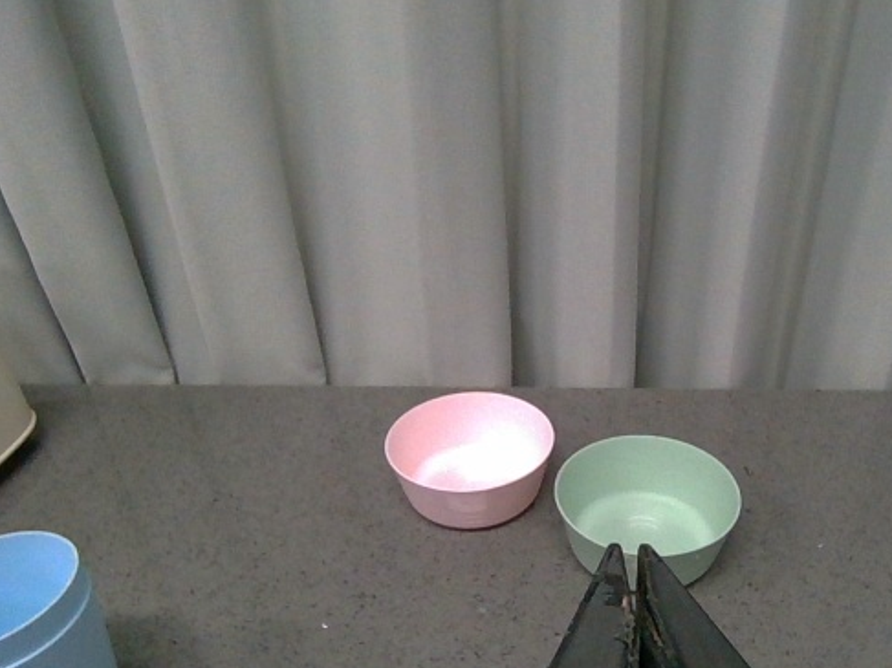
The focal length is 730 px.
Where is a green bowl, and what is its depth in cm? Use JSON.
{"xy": [649, 500], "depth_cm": 51.8}
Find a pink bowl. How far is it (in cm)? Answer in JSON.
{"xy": [471, 456], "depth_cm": 56.6}
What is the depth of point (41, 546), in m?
0.36
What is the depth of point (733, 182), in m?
0.58
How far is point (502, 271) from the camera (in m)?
0.62
